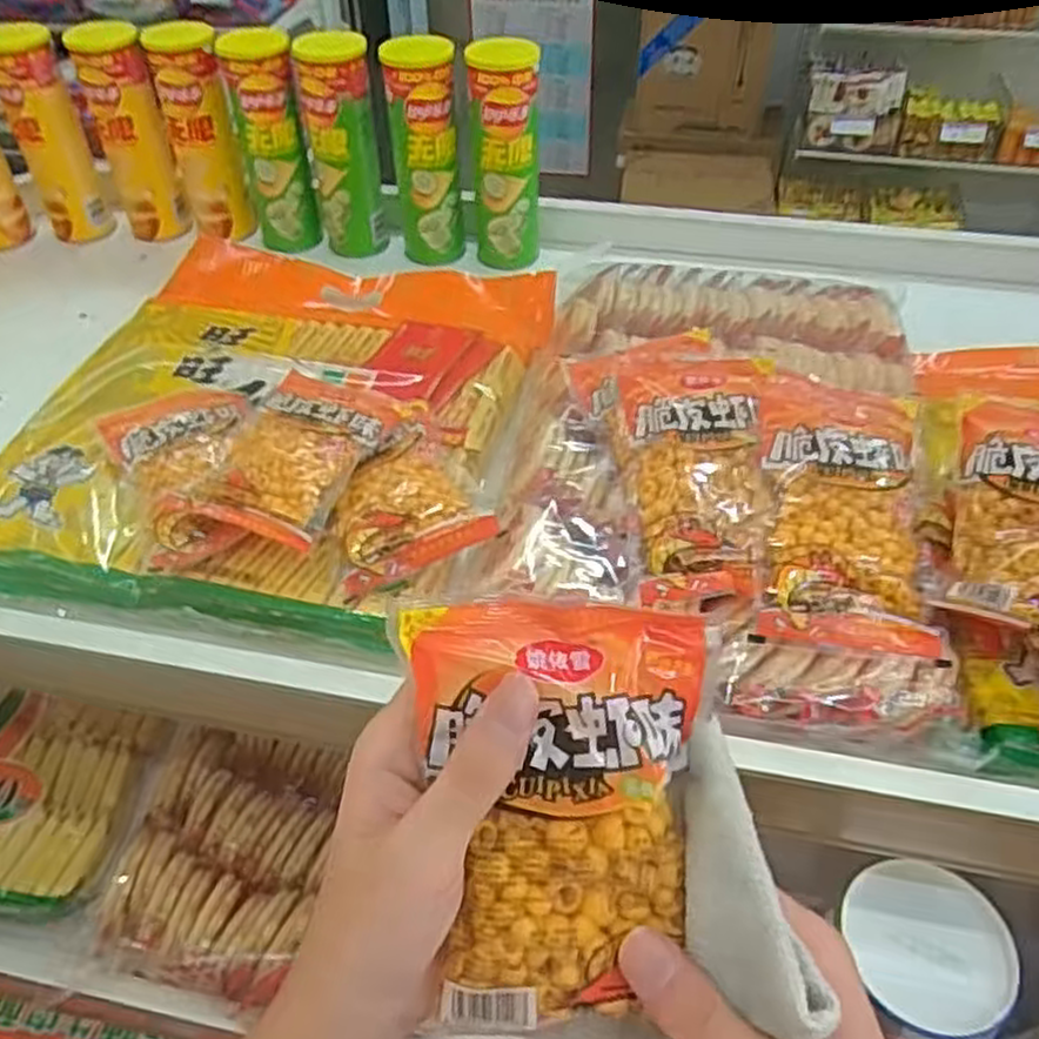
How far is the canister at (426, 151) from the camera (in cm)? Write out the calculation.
Edge pixels: (416, 34), (428, 266)
True span ≈ 23.7 cm
Span in pixels = √((428 - 416)² + (266 - 34)²) = 232 px
Focal length ≈ 870 px
Distance from the camera = focal length · true span / span in pixels = 870 · 23.7 / 232 = 88.9 cm
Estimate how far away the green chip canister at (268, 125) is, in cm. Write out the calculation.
Edge pixels: (250, 27), (288, 253)
True span ≈ 23.9 cm
Span in pixels = √((288 - 250)² + (253 - 27)²) = 229 px
Distance from the camera = focal length · true span / span in pixels = 870 · 23.9 / 229 = 90.8 cm
